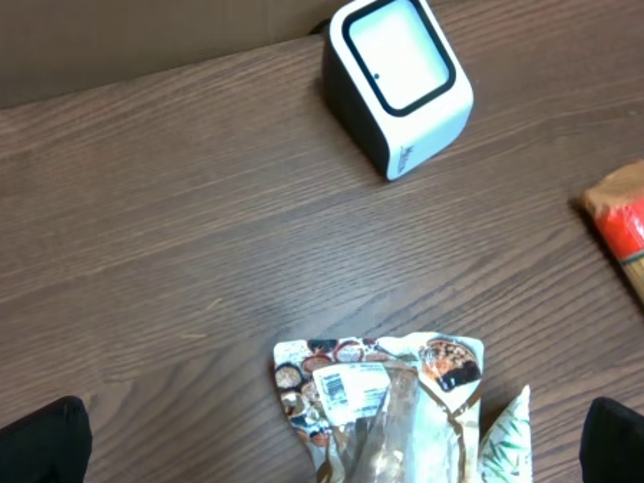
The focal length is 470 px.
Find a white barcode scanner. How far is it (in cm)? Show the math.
Position in the image: (399, 92)
Opposite edges: (334, 112), (450, 48)
Apparent size = √((450 − 334)² + (112 − 48)²) = 132 px
Physical size ≈ 10.5 cm
Depth = focal length × physical size ÷ apparent size = 470 × 10.5 ÷ 132 = 37.4 cm
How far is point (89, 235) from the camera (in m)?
0.370
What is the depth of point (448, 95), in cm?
36.1
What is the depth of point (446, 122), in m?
0.368
